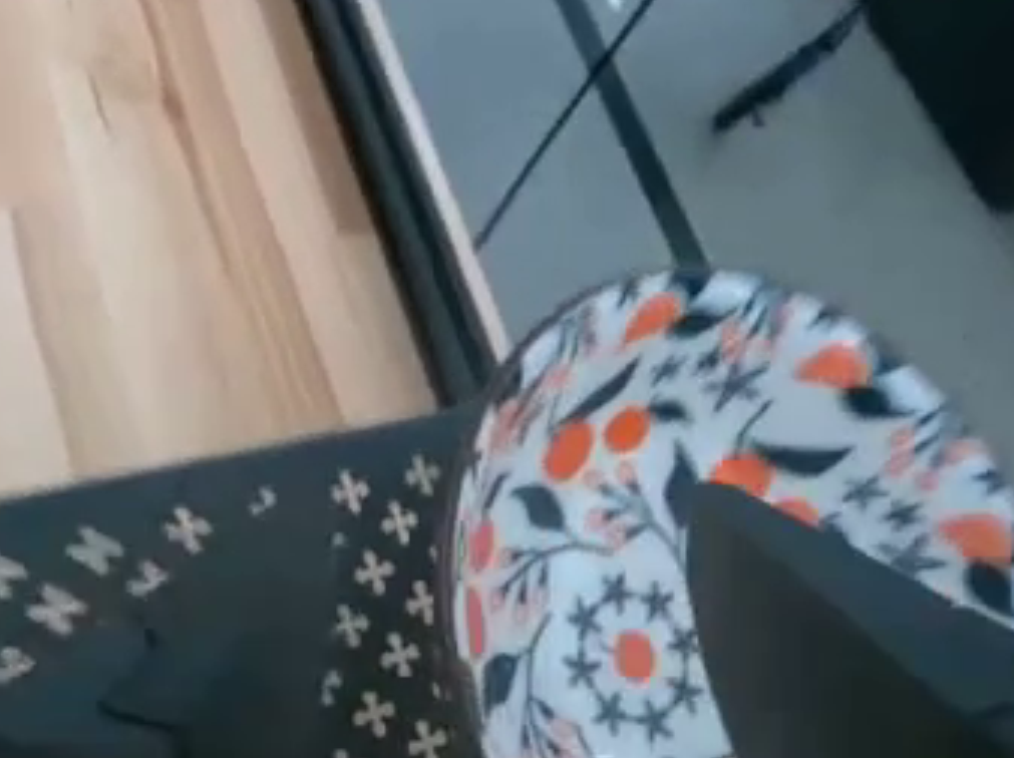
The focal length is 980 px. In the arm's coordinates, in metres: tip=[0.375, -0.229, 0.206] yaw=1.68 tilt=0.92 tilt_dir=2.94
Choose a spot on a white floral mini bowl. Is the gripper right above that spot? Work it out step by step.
White floral mini bowl: at (696, 377)
Spot straight below the gripper: (184, 753)
Error right in the image ≈ 0.062 m
Error up in the image ≈ 0.052 m
Image right, in the arm's axes = (cos(yaw), sin(yaw)) = (cos(1.68), sin(1.68)) = (-0.109, 0.994)
Image up, in the arm's axes = (-sin(yaw), cos(yaw)) = (-0.994, -0.109)
Move = error right × image right + error up × image up = 0.062 × (-0.109, 0.994) + 0.052 × (-0.994, -0.109) = (-0.058, 0.056) m
New position = tip + move = (0.375, -0.229) + (-0.058, 0.056) = (0.317, -0.173) m
Distance to move = √((-0.058)² + 0.056²) = 0.081 m
Lined up (within 0.02 m)? 0.081 ≥ 0.02, so no
